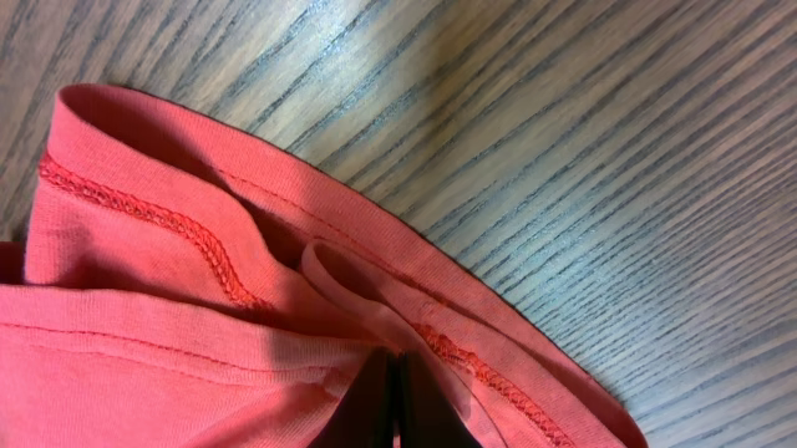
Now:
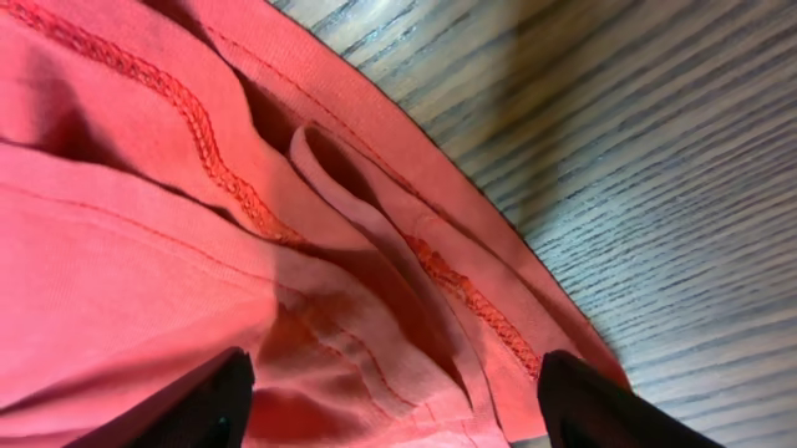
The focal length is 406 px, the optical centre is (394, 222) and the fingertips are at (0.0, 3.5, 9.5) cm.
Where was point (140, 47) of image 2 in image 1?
[155, 195]
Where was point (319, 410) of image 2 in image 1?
out of view
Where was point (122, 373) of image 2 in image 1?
out of view
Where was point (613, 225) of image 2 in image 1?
[603, 291]
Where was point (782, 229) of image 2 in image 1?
[744, 275]
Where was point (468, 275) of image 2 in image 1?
[474, 351]
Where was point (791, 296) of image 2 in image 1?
[769, 329]
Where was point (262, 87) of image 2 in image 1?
[269, 213]
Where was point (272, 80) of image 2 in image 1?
[278, 206]
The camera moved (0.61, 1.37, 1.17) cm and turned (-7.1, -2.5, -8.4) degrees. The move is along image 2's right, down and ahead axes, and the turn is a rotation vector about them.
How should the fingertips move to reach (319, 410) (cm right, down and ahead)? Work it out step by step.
Match in image 1: out of view, so can't triangulate
Depth by eye ≈ 14.0 cm
Right of the camera = (x − centre x) × depth / focal length = (319 − 394) × 14.0 / 406 = -2.6 cm
Down from the camera = (y − centre y) × depth / focal length = (410 − 222) × 14.0 / 406 = 6.5 cm
From the fingertips = (right, down, depth) − fingertips = (-2.6, 6.5, 14.0) − (0.0, 3.5, 9.5) = (-2.6, 3.0, 4.5) cm
Is that point where the fingertips would close? no
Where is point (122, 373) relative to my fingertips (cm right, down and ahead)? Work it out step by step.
Match in image 1: out of view, so can't triangulate
Depth by eye ≈ 14.7 cm
Right of the camera ≈ -10.0 cm
Down from the camera ≈ 5.5 cm
From the fingertips = (right, down, depth) − fingertips = (-10.0, 5.5, 14.7) − (0.0, 3.5, 9.5) = (-10.0, 2.0, 5.2) cm
Is that point where the fingertips would close? no
